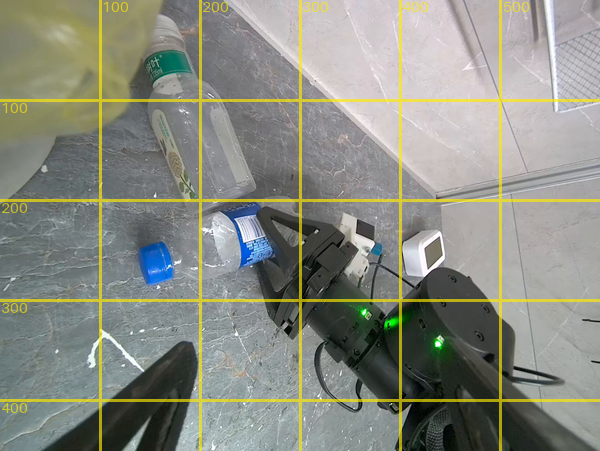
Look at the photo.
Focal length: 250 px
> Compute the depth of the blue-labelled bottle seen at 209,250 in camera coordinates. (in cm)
The camera is 23.4 centimeters from the blue-labelled bottle seen at 209,250.
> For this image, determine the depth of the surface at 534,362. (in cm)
The camera is 57.7 centimeters from the surface at 534,362.
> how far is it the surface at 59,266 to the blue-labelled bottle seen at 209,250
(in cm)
Best guess: 10.3 centimeters.
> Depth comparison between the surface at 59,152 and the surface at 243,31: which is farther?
Farther: the surface at 243,31
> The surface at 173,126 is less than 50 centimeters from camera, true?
yes
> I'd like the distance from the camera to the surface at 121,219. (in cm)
Approximately 23.1 centimeters.
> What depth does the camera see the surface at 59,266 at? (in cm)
20.4 centimeters or so.
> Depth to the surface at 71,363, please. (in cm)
Estimated at 20.3 centimeters.
